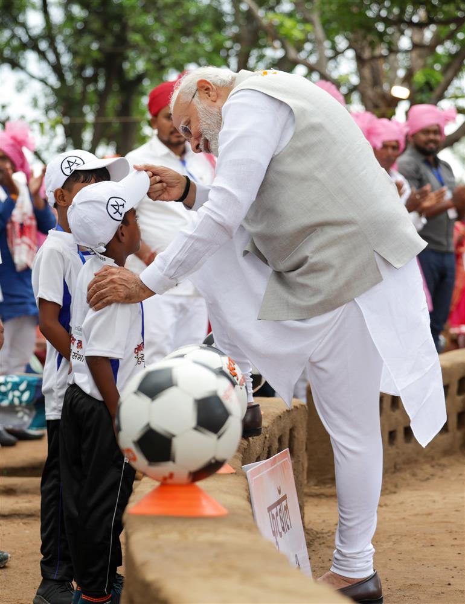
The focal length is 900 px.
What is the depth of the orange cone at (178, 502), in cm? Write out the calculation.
Opposite edges: (129, 510), (226, 510)
True span ≈ 25.7 cm
Span in the image = 226 - 129 = 97 px
Depth = focal length × true span / span in the image = 900 × 25.7 / 97 = 238.5 cm
